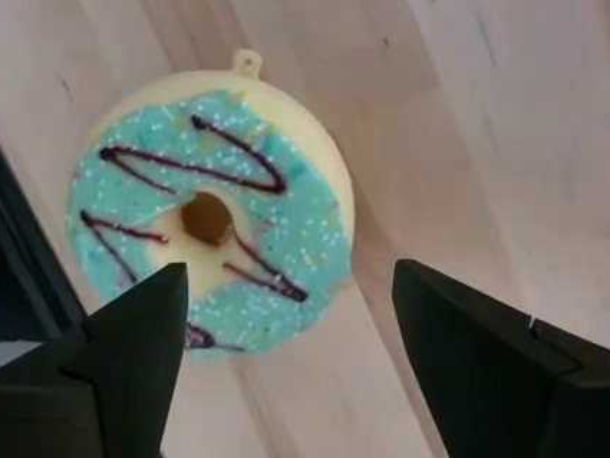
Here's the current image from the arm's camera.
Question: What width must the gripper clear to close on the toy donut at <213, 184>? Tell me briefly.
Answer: roughly 7.9 cm

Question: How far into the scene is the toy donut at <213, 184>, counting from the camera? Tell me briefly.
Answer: Close to 11.8 cm.

